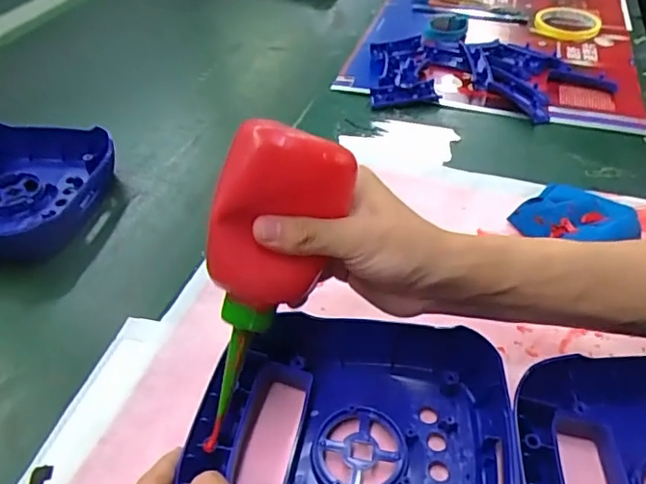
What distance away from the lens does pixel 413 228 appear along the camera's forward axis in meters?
0.30

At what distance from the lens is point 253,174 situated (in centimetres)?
27.3

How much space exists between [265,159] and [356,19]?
2.031 ft

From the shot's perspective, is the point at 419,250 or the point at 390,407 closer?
the point at 419,250

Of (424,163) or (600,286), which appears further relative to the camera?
(424,163)

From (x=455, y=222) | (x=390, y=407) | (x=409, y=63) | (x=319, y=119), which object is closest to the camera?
(x=390, y=407)

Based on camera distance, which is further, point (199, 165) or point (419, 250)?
point (199, 165)

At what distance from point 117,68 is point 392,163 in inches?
21.07

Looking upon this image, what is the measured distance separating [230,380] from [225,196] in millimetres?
113

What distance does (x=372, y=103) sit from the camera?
0.64 m

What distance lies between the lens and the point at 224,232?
280 mm

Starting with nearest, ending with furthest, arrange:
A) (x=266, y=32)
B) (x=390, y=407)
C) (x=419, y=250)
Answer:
(x=419, y=250), (x=390, y=407), (x=266, y=32)

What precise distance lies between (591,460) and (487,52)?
521 millimetres

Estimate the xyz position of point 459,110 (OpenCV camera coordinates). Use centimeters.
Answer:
(15.8, -15.3, 63.2)

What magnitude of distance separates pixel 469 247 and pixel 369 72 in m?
0.42

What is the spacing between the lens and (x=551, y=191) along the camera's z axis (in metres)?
0.51

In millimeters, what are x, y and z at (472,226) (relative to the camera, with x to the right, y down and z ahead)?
(135, -14, 491)

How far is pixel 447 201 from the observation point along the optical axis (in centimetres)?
51.3

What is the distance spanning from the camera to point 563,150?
58.6cm

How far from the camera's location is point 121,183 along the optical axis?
557 millimetres

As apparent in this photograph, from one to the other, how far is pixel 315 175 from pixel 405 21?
58.6 centimetres

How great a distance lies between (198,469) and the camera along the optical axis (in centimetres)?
30.7

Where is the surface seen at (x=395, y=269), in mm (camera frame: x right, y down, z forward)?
(40, 15, 297)
